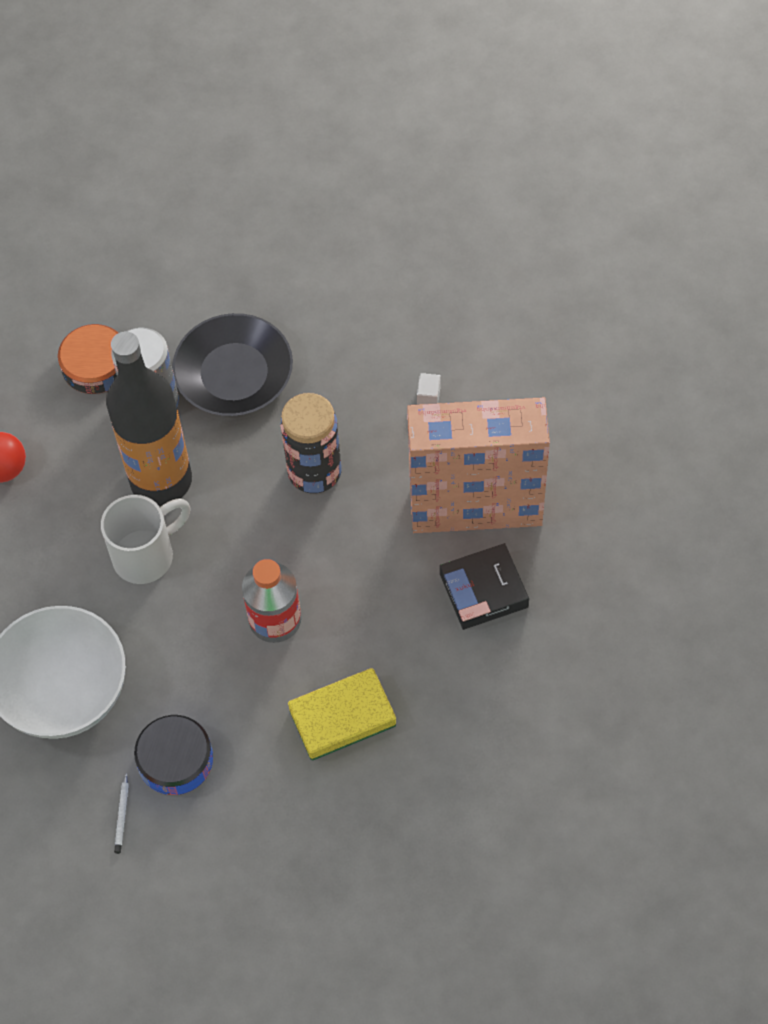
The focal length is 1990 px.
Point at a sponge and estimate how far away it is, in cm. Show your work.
Location: (342, 714)
Edges: (299, 731), (385, 696)
Size in the image = sqrt((385 - 299)^2 + (731 - 696)^2) = 93 px
Real size: about 10.4 cm
Depth = focal length * real size / size in the image = 1990 * 10.4 / 93 = 222.5 cm
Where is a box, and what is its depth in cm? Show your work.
Location: (484, 586)
Edges: (450, 598), (518, 574)
Size in the image = sqrt((518 - 450)^2 + (598 - 574)^2) = 72 px
Real size: about 8.4 cm
Depth = focal length * real size / size in the image = 1990 * 8.4 / 72 = 232.2 cm
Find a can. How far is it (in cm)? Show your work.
Location: (173, 754)
Edges: (161, 717), (186, 792)
Size in the image = sqrt((186 - 161)^2 + (792 - 717)^2) = 79 px
Real size: about 8.9 cm
Depth = focal length * real size / size in the image = 1990 * 8.9 / 79 = 224.2 cm
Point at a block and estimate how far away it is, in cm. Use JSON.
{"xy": [428, 389], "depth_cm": 240.8}
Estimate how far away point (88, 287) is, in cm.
252.8
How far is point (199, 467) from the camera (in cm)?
240.1
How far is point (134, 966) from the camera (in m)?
2.119
